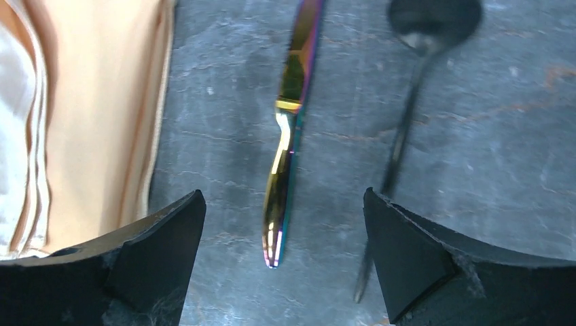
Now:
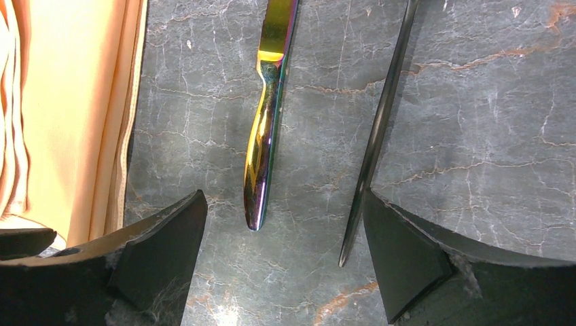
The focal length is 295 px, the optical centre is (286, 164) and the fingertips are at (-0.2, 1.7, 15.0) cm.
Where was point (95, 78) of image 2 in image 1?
[120, 119]
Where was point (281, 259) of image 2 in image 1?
[298, 295]
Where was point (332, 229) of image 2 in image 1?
[347, 266]
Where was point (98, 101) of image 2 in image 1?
[123, 140]
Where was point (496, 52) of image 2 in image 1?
[497, 107]
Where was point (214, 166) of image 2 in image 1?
[233, 205]
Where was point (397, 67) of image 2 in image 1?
[409, 116]
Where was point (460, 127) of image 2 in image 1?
[466, 173]
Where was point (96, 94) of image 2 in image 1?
[122, 133]
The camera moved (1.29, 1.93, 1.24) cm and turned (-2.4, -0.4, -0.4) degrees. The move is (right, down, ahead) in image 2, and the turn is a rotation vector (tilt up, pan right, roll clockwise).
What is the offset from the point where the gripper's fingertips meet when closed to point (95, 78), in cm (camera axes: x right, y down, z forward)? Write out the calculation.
In image 1: (120, 119)
Lens distortion: small
Without the rotation = (120, 119) rotated by (2.4, 0.4, 0.4) degrees = (122, 105)
Disparity in x = 122 − 95 = 27 px
Pixels from centre = 122 − 286 = -164 px
Depth = (focal length × move right − pixels from centre × move ahead) ÷ disparity = (295 × 1.29 − (-164) × 1.24) ÷ 27 = (380.55 − (-203.36)) ÷ 27 = 583.91 ÷ 27 = 21.6 cm
Right of the camera ≈ -14.1 cm
Down from the camera ≈ -6.4 cm
Offset = (right, down, depth) − fingertips = (-14.1, -6.4, 21.6) − (-0.2, 1.7, 15.0) = (-13.9, -8.1, 6.6) cm
Between the fingers? no
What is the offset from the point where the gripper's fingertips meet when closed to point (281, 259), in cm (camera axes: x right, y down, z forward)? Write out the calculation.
In image 1: (298, 295)
Lens distortion: small
Without the rotation = (298, 295) rotated by (2.4, 0.4, 0.4) degrees = (299, 281)
Disparity in y = 281 − 259 = 22 px
Pixels from centre = 281 − 164 = 117 px
Depth = (focal length × move down − pixels from centre × move ahead) ÷ disparity = (295 × 1.93 − 117 × 1.24) ÷ 22 = (569.35 − 145.08) ÷ 22 = 424.27 ÷ 22 = 19.3 cm
Right of the camera = (x − centre x) × depth ÷ focal length = (281 − 286) × 19.3 ÷ 295 = -0.3 cm
Down from the camera = (y − centre y) × depth ÷ focal length = (259 − 164) × 19.3 ÷ 295 = 6.2 cm
Offset = (right, down, depth) − fingertips = (-0.3, 6.2, 19.3) − (-0.2, 1.7, 15.0) = (-0.1, 4.5, 4.3) cm
Between the fingers? no
